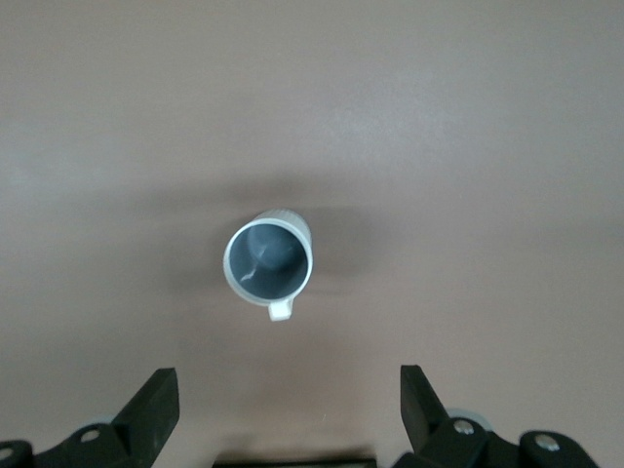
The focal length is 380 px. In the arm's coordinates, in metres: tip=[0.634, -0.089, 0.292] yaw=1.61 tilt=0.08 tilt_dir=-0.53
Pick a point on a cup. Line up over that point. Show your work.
Cup: pixel (267, 258)
Spot straight below the gripper: (309, 260)
Offset right in the image ≈ -0.054 m
Offset up in the image ≈ -0.018 m
Image right, in the arm's axes = (cos(yaw), sin(yaw)) = (cos(1.61), sin(1.61)) = (-0.039, 0.999)
Image up, in the arm's axes = (-sin(yaw), cos(yaw)) = (-0.999, -0.039)
Move = offset right × image right + offset up × image up = -0.054 × (-0.039, 0.999) + (-0.018) × (-0.999, -0.039) = (0.020, -0.053) m
New position = tip + move = (0.634, -0.089) + (0.020, -0.053) = (0.654, -0.142) m
Distance to move = √(0.020² + (-0.053)²) = 0.057 m
Already lined up (within 0.02 m)? 0.057 ≥ 0.02, so no
